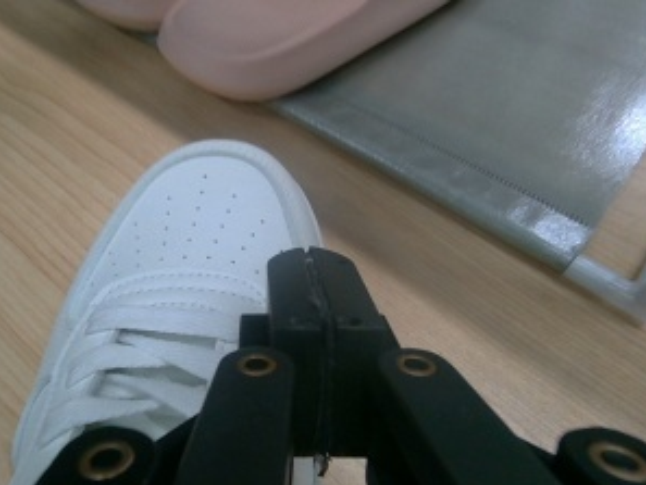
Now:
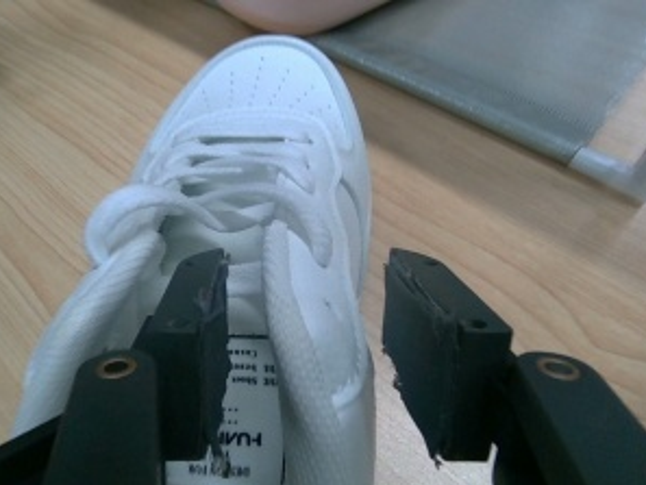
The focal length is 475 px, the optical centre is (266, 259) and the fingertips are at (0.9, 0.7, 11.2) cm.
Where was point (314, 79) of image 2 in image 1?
[265, 208]
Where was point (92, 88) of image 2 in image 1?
[31, 161]
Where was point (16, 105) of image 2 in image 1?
out of view
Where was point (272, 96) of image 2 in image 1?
[213, 243]
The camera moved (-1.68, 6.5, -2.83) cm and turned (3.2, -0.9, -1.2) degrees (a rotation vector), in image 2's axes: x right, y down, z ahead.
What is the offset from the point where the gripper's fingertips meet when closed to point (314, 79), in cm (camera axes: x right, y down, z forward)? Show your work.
In image 1: (265, 208)
Lens distortion: small
Without the rotation = (265, 208) rotated by (-3.2, 0.9, 1.2) degrees = (273, 235)
Parallax in y = 235 − 79 = 156 px
Pixels from centre = 235 − 259 = -24 px
Depth = (focal length × move down − pixels from centre × move ahead) / parallax = (475 × 6.5 − (-24) × (-2.83)) / 156 = (3087.5 − 67.92) / 156 = 3019.58 / 156 = 19.4 cm
Right of the camera = (x − centre x) × depth / focal length = (314 − 266) × 19.4 / 475 = 2.0 cm
Down from the camera = (y − centre y) × depth / focal length = (79 − 259) × 19.4 / 475 = -7.4 cm
Offset = (right, down, depth) − fingertips = (2.0, -7.4, 19.4) − (0.9, 0.7, 11.2) = (1.1, -8.1, 8.2) cm
If I closed now, would that point be between the fingertips? no
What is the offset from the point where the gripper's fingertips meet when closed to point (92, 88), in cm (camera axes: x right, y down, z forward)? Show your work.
In image 1: (31, 161)
Lens distortion: small
Without the rotation = (31, 161) rotated by (-3.2, 0.9, 1.2) degrees = (44, 184)
Parallax in y = 184 − 88 = 96 px
Pixels from centre = 184 − 259 = -75 px
Depth = (focal length × move down − pixels from centre × move ahead) / parallax = (475 × 6.5 − (-75) × (-2.83)) / 96 = (3087.5 − 212.25) / 96 = 2875.25 / 96 = 30.0 cm
Right of the camera = (x − centre x) × depth / focal length = (92 − 266) × 30.0 / 475 = -11.0 cm
Down from the camera = (y − centre y) × depth / focal length = (88 − 259) × 30.0 / 475 = -10.8 cm
Offset = (right, down, depth) − fingertips = (-11.0, -10.8, 30.0) − (0.9, 0.7, 11.2) = (-11.9, -11.5, 18.8) cm
If I closed now, would that point be between the fingertips? no
